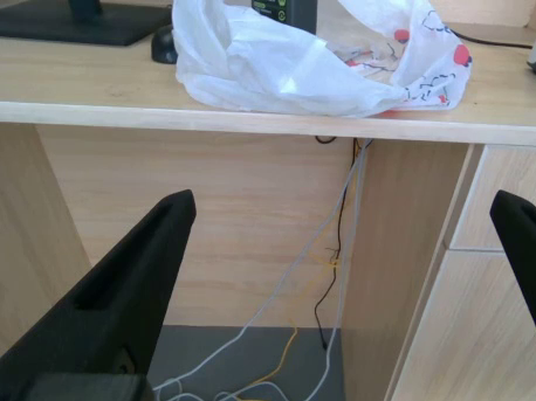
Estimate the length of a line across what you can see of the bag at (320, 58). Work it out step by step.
Physical span ~ 28.9 cm
Endpoints: (178, 58), (471, 58)
Span in pixels = 471 - 178 = 293 px
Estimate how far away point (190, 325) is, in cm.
121.8
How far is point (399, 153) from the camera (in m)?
0.583
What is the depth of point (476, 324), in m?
0.503
